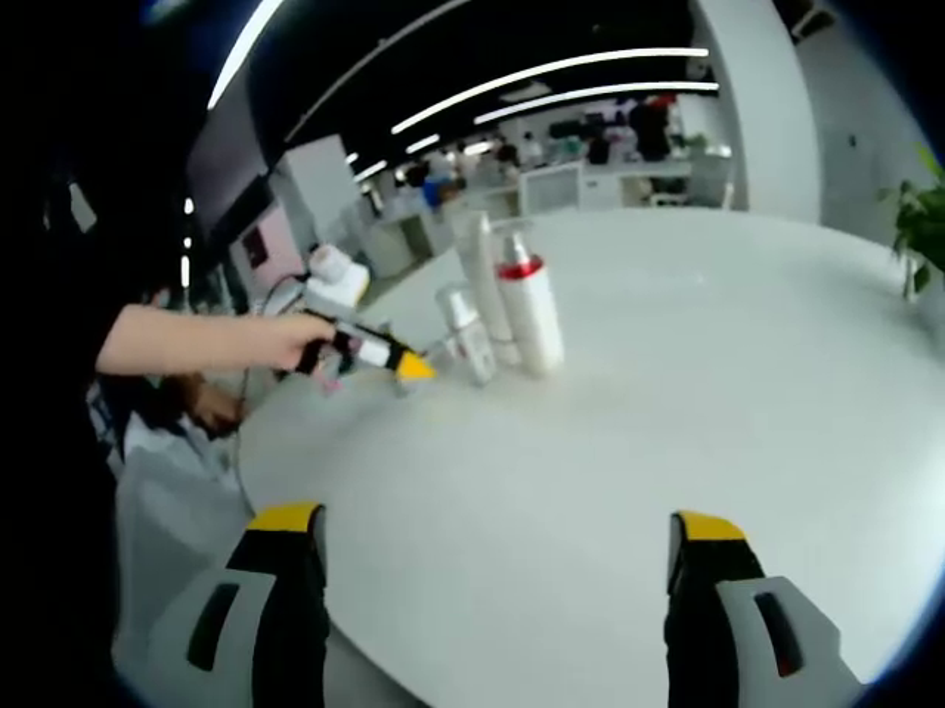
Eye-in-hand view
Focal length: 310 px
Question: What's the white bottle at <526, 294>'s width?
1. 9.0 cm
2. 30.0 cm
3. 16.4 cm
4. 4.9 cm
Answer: 4.

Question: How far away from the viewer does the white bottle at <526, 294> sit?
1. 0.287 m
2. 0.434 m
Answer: 1.

